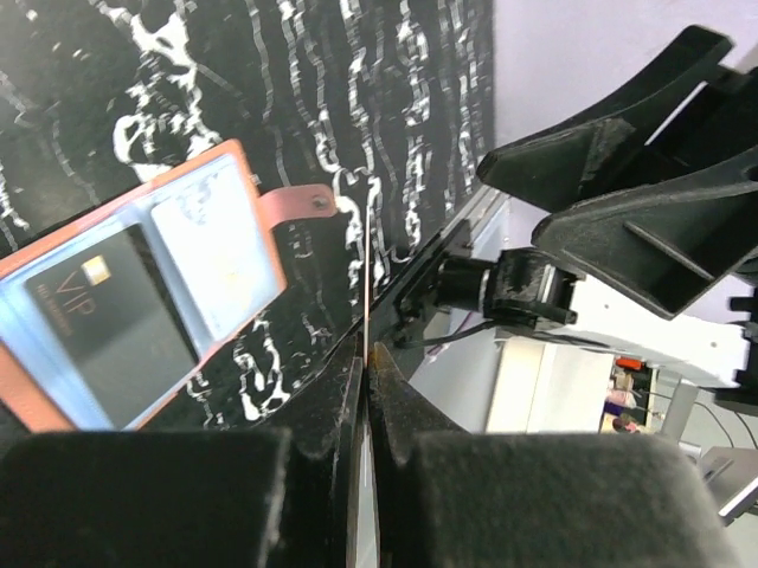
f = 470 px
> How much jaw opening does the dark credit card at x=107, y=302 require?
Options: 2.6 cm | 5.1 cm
5.1 cm
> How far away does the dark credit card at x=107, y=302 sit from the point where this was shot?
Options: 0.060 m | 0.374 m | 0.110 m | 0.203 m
0.203 m
